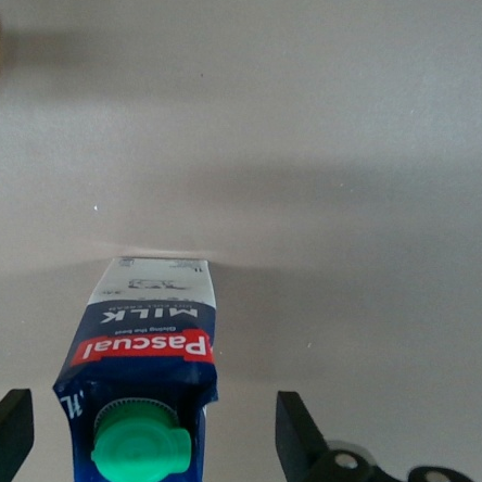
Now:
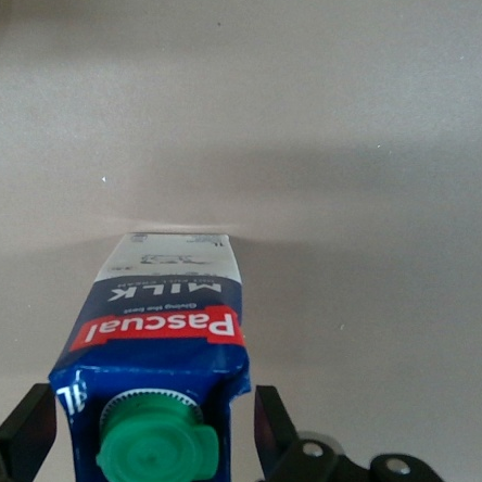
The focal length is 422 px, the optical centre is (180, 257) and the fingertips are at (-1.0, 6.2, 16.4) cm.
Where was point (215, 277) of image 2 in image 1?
[193, 302]
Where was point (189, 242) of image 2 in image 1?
[172, 267]
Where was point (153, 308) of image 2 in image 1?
[139, 331]
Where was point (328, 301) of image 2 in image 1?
[296, 321]
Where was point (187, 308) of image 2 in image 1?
[168, 331]
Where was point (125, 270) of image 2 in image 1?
[115, 294]
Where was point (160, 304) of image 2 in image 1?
[145, 327]
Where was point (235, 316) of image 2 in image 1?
[207, 338]
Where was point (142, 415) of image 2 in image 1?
[128, 419]
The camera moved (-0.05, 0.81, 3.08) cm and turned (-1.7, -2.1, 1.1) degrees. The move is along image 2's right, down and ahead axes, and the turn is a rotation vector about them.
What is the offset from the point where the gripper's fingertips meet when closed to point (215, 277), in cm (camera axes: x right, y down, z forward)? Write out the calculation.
Same point in image 1: (193, 302)
Lens distortion: small
Corrected for the turn = (193, 302) rotated by (1.7, 2.1, -1.1) degrees = (209, 289)
Parallax in y = 289 - 277 = 12 px
Pixels from centre = 289 - 257 = 32 px
Depth = (focal length * move down - pixels from centre * move ahead) / parallax = (422 * 0.81 - 32 * 3.08) / 12 = (341.82 - 98.56) / 12 = 243.26 / 12 = 20.3 cm
Right of the camera = (x - centre x) * depth / focal length = (215 - 180) * 20.3 / 422 = 1.7 cm
Down from the camera = (y - centre y) * depth / focal length = (277 - 257) * 20.3 / 422 = 1.0 cm
Offset = (right, down, depth) - fingertips = (1.7, 1.0, 20.3) - (-1.0, 6.2, 16.4) = (2.7, -5.2, 3.9) cm
Between the fingers? no
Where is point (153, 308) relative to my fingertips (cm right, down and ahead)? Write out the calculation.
Same point in image 1: (139, 331)
Lens distortion: small, but there's too little parallax to triangulate reliably
Depth ~ 15.4 cm
Right of the camera = (x - centre x) * depth / focal length = (153 - 180) * 15.4 / 422 = -1.0 cm
Down from the camera = (y - centre y) * depth / focal length = (308 - 257) * 15.4 / 422 = 1.9 cm
Offset = (right, down, depth) - fingertips = (-1.0, 1.9, 15.4) - (-1.0, 6.2, 16.4) = (0.0, -4.3, -1.0) cm
Between the fingers? no
